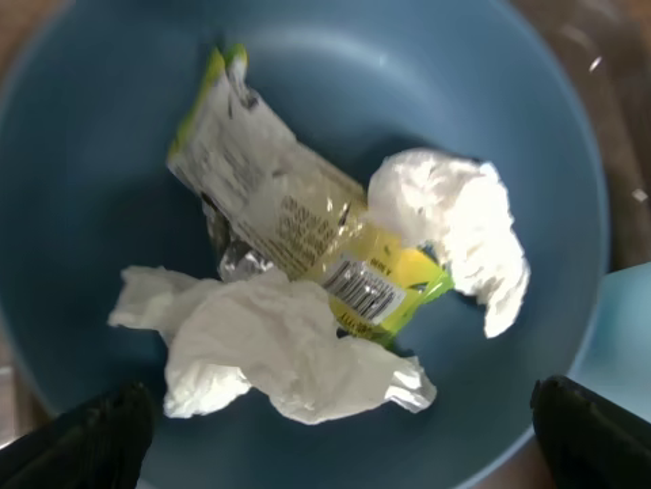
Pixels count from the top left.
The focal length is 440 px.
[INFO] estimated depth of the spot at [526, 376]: 0.15 meters
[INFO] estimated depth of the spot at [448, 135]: 0.19 meters
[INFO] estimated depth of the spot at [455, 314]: 0.18 meters
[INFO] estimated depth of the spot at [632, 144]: 0.23 meters
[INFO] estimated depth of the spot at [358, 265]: 0.15 meters
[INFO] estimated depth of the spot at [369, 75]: 0.19 meters
